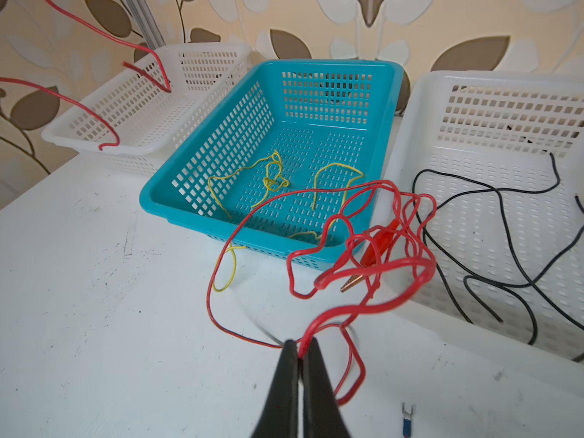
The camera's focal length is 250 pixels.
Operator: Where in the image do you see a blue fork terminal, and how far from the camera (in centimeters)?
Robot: x=406, y=423, 21.9 cm
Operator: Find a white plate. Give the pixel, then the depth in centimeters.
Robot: I don't see any white plate in this image.
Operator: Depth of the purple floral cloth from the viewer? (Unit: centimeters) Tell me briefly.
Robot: This image doesn't seem to have a purple floral cloth in it.
